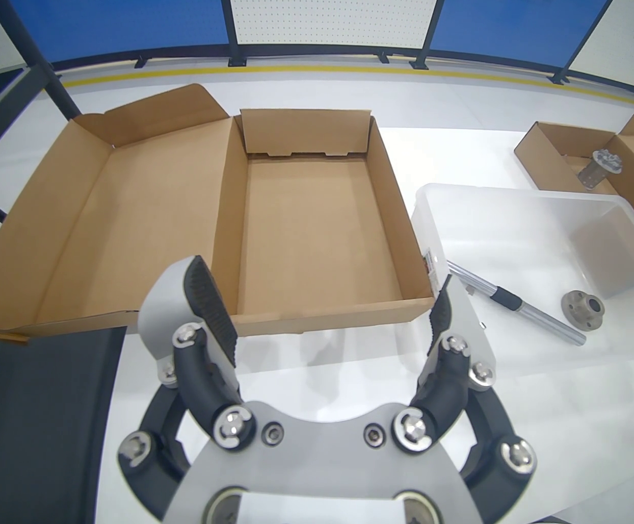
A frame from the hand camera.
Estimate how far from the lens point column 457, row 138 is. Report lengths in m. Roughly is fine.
0.48 m.
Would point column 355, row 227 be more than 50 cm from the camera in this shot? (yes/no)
No.
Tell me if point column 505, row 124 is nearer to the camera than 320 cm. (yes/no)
Yes.
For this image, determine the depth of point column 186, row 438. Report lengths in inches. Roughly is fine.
9 in.
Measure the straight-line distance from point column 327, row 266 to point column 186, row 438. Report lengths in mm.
236 mm.
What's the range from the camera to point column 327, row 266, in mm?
308 mm.
